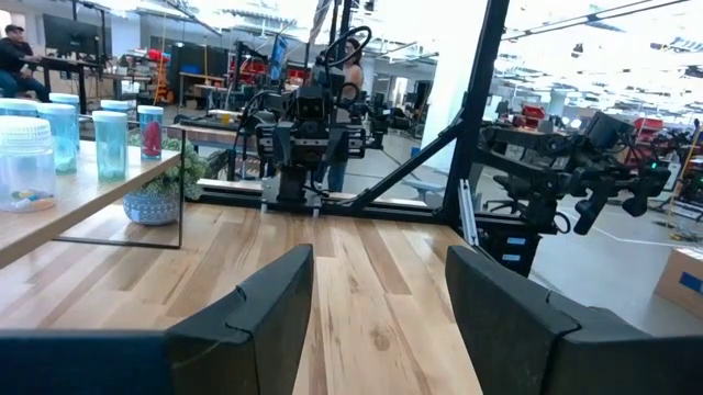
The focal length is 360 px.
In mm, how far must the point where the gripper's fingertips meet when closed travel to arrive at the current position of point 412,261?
519

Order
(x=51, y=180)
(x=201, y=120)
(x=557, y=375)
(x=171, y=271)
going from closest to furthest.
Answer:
(x=557, y=375), (x=51, y=180), (x=171, y=271), (x=201, y=120)

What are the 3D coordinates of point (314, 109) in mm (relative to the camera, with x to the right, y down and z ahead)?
(-74, -173, 673)

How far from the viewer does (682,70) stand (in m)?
4.16

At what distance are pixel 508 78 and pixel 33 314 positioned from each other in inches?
202.01

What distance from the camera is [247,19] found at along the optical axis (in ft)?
12.82

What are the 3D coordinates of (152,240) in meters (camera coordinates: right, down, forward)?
(-0.310, 0.062, 0.543)

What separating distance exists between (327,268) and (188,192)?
269 millimetres

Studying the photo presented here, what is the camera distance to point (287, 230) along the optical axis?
66.1cm

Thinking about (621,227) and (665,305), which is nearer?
(665,305)

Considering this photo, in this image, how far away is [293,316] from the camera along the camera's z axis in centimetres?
7.9

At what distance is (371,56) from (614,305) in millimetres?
3503

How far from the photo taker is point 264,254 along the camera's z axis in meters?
0.56

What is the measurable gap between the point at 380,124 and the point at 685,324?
2.43m

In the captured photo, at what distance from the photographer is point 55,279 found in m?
0.41

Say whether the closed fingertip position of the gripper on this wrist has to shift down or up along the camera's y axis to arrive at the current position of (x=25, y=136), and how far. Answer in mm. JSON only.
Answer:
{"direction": "up", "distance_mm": 62}

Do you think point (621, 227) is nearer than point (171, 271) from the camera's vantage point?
No

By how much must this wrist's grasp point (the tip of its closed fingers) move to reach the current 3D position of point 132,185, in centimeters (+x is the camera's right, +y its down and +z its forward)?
(-22.9, -3.3, 23.9)

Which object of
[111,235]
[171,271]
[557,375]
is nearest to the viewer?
[557,375]

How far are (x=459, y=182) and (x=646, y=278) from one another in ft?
10.46

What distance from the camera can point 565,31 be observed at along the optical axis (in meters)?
4.38

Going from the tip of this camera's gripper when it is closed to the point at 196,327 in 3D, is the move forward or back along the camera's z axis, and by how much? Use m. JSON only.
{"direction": "back", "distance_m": 0.051}

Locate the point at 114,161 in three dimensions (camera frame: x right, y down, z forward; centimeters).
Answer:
(-23.6, -3.8, 34.8)

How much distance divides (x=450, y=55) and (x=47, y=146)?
450.6 cm

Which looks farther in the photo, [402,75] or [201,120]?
[402,75]

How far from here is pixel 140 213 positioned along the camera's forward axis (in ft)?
1.87

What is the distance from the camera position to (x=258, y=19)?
3898 millimetres
